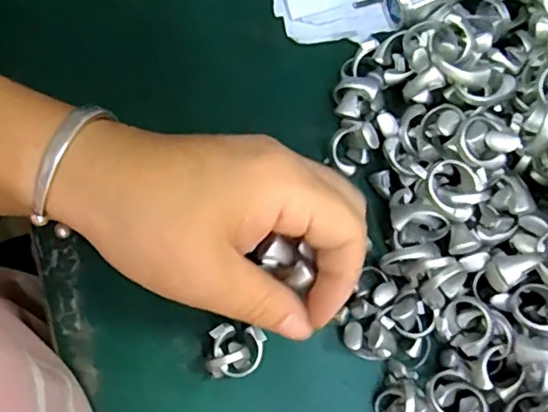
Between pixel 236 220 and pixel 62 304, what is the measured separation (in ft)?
0.419

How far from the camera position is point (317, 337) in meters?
0.282

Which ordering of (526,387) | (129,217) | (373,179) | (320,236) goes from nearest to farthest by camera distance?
(129,217) → (320,236) → (526,387) → (373,179)

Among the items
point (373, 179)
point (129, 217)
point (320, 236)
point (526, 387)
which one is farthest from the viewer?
point (373, 179)

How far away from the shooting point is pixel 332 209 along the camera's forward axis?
8.31 inches

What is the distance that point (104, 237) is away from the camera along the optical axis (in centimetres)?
19.9

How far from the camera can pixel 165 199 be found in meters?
0.194

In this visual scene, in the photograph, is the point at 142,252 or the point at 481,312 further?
the point at 481,312

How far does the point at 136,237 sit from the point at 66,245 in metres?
0.105

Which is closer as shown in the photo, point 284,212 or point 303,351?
point 284,212

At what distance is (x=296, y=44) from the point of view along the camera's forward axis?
1.018 feet

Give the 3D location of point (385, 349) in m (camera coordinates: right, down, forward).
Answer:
(0.051, 0.066, 0.272)

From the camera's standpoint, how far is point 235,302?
0.214 m

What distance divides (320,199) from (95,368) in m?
0.145

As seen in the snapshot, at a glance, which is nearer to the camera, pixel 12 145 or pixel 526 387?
pixel 12 145

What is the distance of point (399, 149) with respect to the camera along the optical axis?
0.287 m

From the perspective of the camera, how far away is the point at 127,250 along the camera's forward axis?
20.0 cm

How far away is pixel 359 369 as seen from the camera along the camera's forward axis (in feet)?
0.926

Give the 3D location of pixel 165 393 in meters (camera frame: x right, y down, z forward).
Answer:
(-0.051, 0.089, 0.276)

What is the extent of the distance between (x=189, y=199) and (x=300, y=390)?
130 millimetres

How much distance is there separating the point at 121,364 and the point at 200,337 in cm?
4.0

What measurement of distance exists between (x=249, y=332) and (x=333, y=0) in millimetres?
174

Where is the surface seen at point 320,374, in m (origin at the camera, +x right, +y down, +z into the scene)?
(0.022, 0.080, 0.281)
